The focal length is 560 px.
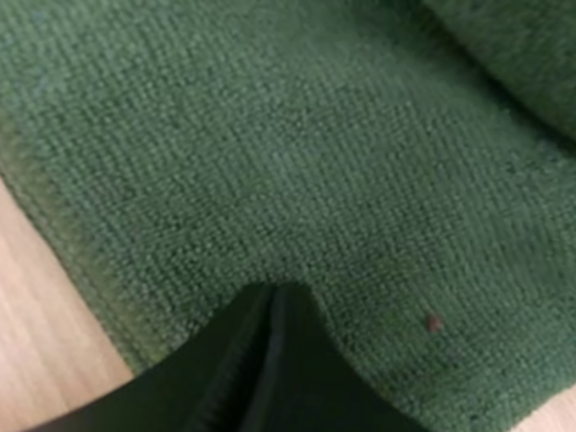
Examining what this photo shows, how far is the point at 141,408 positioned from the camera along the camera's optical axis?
7.1cm

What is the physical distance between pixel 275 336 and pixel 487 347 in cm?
6.1

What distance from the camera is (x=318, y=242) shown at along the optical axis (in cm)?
12.6

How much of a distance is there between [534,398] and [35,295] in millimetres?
114

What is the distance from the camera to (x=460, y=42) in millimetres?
130

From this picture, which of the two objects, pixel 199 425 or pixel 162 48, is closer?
pixel 199 425

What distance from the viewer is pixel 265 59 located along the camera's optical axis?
0.413ft

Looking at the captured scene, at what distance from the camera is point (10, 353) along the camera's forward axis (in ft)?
0.389

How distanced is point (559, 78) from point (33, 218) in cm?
12.1

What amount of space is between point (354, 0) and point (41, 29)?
0.070m

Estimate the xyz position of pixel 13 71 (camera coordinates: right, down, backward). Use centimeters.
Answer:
(-5.6, -3.0, -11.7)

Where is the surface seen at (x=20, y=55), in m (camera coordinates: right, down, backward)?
(-0.055, -0.033, -0.118)

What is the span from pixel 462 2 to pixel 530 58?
2.1 centimetres

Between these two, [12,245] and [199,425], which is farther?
[12,245]

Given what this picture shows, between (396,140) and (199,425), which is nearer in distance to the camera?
(199,425)

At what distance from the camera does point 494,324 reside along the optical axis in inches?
5.15

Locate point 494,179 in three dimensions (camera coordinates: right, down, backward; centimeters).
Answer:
(5.1, -0.9, -13.3)

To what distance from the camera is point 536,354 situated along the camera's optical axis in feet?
0.433

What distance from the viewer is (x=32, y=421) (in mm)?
118

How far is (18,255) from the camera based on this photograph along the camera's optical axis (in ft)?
0.395

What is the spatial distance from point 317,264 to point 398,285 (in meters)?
0.020
